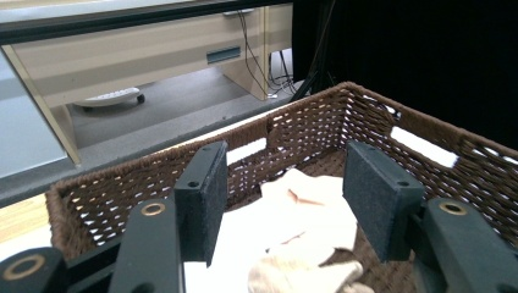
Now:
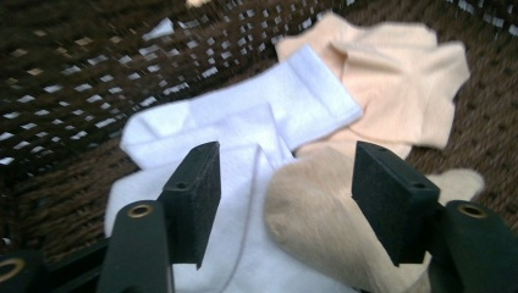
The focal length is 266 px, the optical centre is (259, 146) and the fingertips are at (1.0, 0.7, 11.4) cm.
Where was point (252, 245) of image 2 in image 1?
out of view
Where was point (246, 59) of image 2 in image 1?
[242, 193]
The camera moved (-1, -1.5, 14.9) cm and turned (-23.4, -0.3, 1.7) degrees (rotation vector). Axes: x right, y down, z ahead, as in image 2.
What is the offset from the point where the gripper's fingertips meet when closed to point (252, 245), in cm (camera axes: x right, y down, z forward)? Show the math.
In image 1: out of view, so can't triangulate
Estimated depth: about 13.3 cm
Right of the camera = (x - centre x) * depth / focal length = (252 - 259) * 13.3 / 266 = -0.4 cm
Down from the camera = (y - centre y) * depth / focal length = (245 - 146) * 13.3 / 266 = 5.0 cm
From the fingertips = (right, down, depth) - fingertips = (-0.4, 5.0, 13.3) - (1.0, 0.7, 11.4) = (-1.4, 4.3, 1.9) cm
Is that point where the fingertips would close? no
